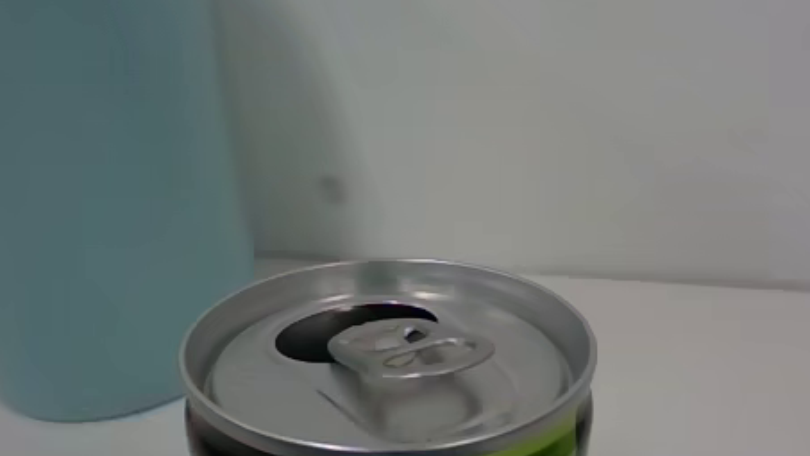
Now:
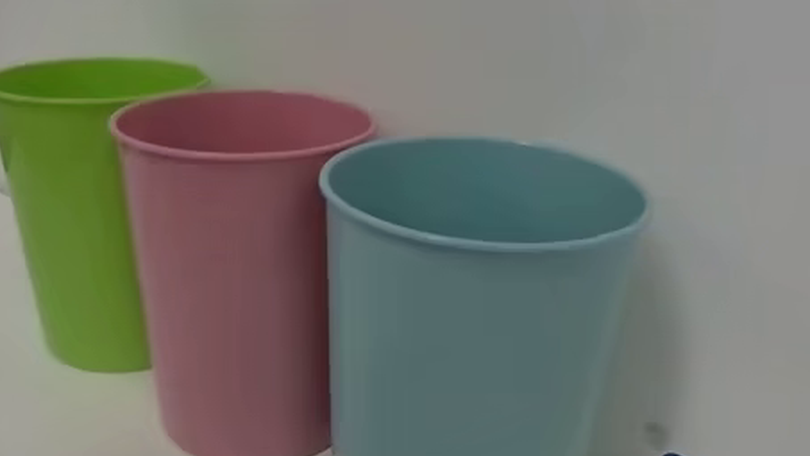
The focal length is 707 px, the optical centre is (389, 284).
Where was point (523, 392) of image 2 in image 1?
[78, 107]
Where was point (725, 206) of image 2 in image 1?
out of view
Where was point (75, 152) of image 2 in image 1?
out of view
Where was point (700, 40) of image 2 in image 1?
out of view
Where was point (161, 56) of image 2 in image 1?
out of view
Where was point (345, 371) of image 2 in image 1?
out of view
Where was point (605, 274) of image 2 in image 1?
out of view
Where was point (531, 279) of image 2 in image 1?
out of view
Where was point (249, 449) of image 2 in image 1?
out of view
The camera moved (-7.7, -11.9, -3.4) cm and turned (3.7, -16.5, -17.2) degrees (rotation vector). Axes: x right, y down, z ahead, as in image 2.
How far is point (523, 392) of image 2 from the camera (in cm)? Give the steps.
Match in image 1: (78, 107)
Lens distortion: small
Corrected for the turn = (78, 107) rotated by (-3.7, 16.5, 17.2) degrees = (352, 117)
Shift in y = 117 - 392 = -275 px
Pixels from centre = 117 - 284 = -167 px
Depth = (focal length × move down - pixels from centre × move ahead) / shift = (707 × (-11.9) - (-167) × (-3.4)) / (-275) = (-8413.3 - 567.8) / (-275) = -8981.1 / (-275) = 32.7 cm
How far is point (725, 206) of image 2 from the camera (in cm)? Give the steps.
Match in image 1: out of view, so can't triangulate
Estimated depth ≈ 38.1 cm
